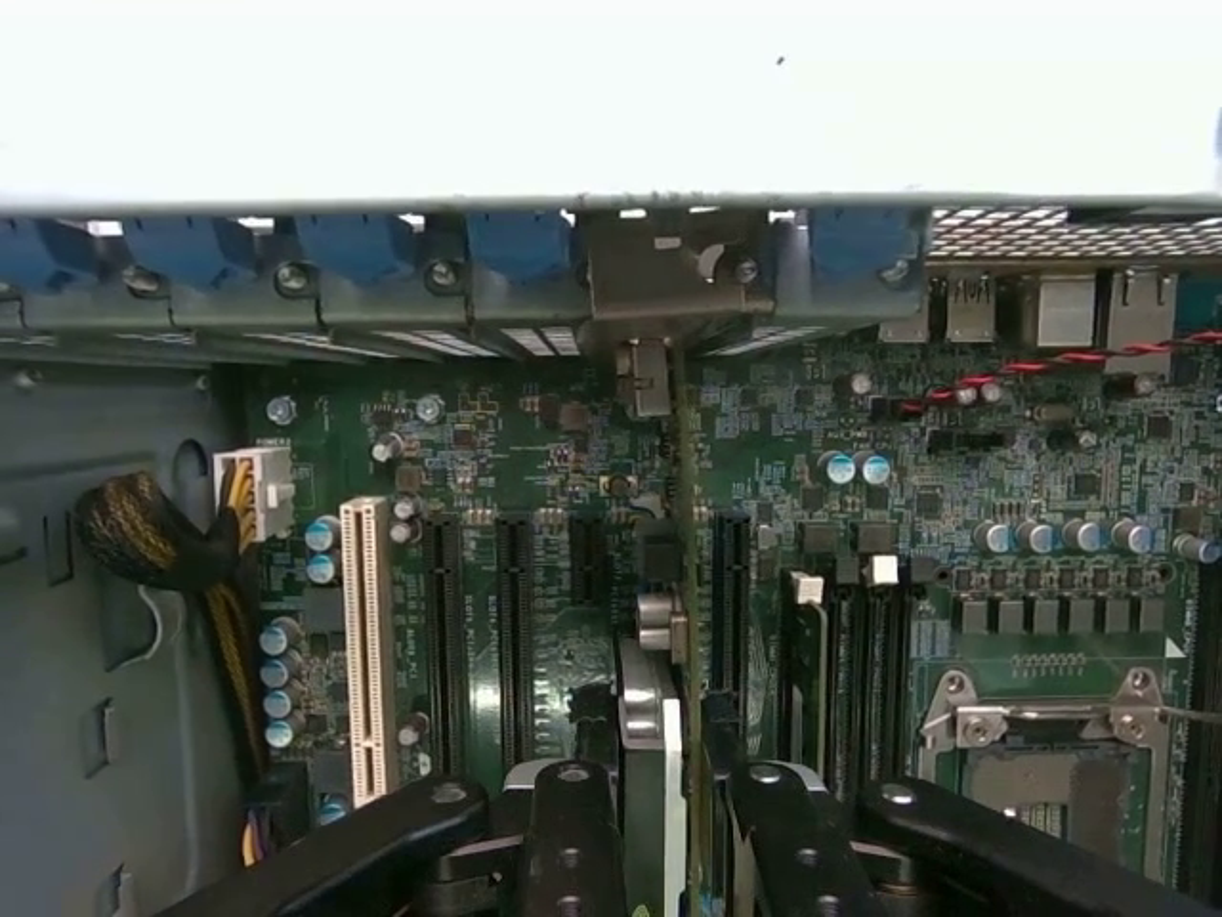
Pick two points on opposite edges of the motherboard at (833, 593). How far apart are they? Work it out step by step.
Physical span ≈ 27.4 cm
Edges: (262, 561), (1196, 614)
Span in the image = sqrt((1196 - 262)^2 + (614 - 561)^2) = 936 px
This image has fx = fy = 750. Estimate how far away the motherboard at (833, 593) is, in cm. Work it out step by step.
Distance from the camera = focal length * physical span / span in the image = 750 * 27.4 / 936 = 22.0 cm
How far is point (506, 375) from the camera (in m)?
0.211
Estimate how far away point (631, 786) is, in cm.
13.7
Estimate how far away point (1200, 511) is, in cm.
21.8
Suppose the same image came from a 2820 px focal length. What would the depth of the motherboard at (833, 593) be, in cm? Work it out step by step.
Distance from the camera = focal length * physical span / span in the image = 2820 * 27.4 / 936 = 82.6 cm
